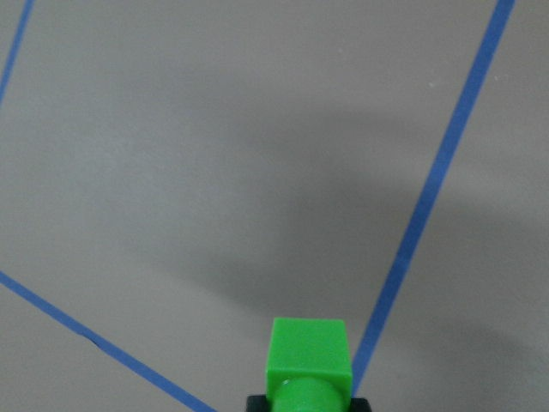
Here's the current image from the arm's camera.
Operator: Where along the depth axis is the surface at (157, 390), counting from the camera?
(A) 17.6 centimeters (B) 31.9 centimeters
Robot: (B)
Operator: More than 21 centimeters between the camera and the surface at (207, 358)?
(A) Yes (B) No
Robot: (A)
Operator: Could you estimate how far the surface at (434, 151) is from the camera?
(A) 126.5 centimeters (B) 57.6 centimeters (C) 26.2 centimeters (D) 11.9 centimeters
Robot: (C)
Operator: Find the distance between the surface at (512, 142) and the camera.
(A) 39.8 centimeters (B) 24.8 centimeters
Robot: (B)
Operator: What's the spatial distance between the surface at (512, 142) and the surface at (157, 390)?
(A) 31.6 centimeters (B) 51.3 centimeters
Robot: (A)
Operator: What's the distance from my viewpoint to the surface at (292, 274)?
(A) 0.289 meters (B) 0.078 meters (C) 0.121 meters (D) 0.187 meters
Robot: (A)
